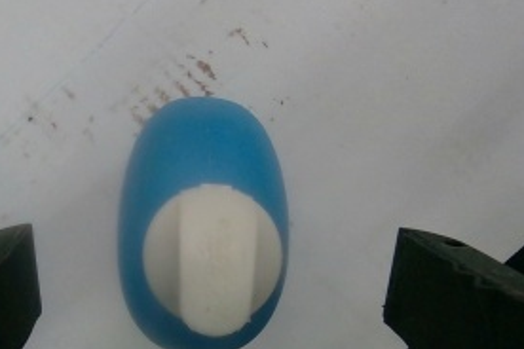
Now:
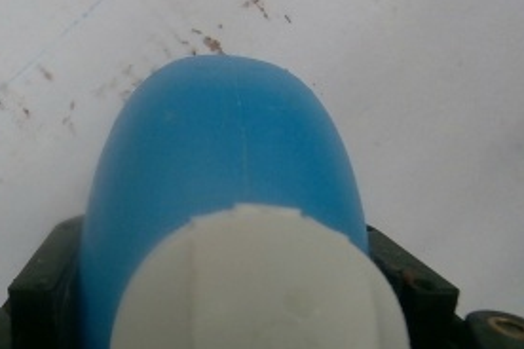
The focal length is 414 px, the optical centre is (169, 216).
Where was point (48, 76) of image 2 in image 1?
[71, 96]
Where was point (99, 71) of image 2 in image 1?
[112, 91]
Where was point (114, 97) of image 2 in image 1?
[125, 112]
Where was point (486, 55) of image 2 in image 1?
[429, 71]
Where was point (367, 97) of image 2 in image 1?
[331, 107]
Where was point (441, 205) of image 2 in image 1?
[395, 195]
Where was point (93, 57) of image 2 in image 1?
[107, 80]
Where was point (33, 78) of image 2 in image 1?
[58, 98]
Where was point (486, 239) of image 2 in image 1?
[433, 222]
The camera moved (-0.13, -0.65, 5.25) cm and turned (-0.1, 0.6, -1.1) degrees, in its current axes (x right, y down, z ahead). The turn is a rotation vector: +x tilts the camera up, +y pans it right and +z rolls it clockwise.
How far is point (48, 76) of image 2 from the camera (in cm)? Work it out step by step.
Match in image 1: (71, 96)
Lens distortion: small
Without the rotation = (71, 96) rotated by (0.1, -0.6, 1.1) degrees = (69, 93)
Parallax in x = 69 − 48 = 21 px
Pixels from centre = 69 − 169 = -100 px
Depth = (focal length × move right − pixels from centre × move ahead) ÷ parallax = (414 × (-0.13) − (-100) × 5.25) ÷ 21 = (-53.82 − (-525)) ÷ 21 = 471.18 ÷ 21 = 22.4 cm
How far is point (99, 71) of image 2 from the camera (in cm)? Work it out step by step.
Match in image 1: (112, 91)
Lens distortion: small
Without the rotation = (112, 91) rotated by (0.1, -0.6, 1.1) degrees = (110, 89)
Parallax in y = 89 − 71 = 18 px
Pixels from centre = 89 − 216 = -127 px
Depth = (focal length × move down − pixels from centre × move ahead) ÷ parallax = (414 × (-0.65) − (-127) × 5.25) ÷ 18 = (-269.1 − (-666.75)) ÷ 18 = 397.65 ÷ 18 = 22.1 cm
